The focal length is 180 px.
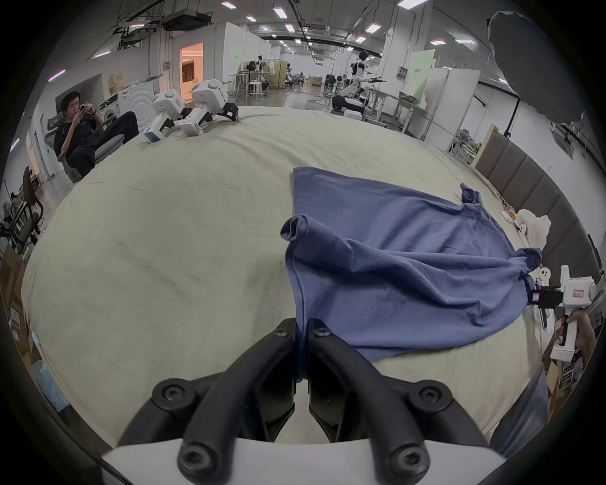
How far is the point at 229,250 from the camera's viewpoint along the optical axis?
18.8cm

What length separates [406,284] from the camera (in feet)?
0.570

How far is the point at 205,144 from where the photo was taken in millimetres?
366

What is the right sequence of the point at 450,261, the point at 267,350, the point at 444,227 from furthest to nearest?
the point at 444,227 > the point at 450,261 > the point at 267,350

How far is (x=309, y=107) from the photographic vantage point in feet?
10.503

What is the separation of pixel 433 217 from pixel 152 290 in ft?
1.429

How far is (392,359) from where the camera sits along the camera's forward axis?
134 millimetres

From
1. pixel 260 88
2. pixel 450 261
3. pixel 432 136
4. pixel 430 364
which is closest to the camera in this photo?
pixel 430 364

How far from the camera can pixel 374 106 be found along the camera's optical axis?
2.969m

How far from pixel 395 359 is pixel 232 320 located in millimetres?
159

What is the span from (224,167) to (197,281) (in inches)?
9.10

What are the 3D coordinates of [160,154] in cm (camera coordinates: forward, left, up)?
(33.3, 37.6, 23.2)

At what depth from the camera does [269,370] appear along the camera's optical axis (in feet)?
0.204

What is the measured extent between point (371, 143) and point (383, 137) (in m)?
0.165

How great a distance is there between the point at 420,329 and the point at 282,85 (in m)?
7.153

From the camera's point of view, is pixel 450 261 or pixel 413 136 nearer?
pixel 450 261

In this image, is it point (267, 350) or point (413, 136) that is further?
point (413, 136)

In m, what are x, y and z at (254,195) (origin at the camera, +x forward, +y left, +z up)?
(0.252, 0.073, 0.070)

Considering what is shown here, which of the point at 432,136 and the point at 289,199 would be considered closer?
the point at 289,199

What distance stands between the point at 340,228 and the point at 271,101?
14.990ft

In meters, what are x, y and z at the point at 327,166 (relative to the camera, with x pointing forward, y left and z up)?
(0.340, -0.049, 0.155)

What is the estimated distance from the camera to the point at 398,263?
166 millimetres

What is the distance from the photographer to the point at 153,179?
261 mm
